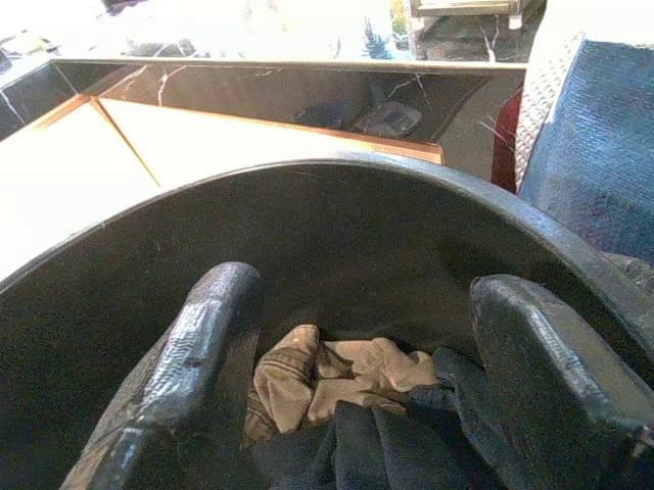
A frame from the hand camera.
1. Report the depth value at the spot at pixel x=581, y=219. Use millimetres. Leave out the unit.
300
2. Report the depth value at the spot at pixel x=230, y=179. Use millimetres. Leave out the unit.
218
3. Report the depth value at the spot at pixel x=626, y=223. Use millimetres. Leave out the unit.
267
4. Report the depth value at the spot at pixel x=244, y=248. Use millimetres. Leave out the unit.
249
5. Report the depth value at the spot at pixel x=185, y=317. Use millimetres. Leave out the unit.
72
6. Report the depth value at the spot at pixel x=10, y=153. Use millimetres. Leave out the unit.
931
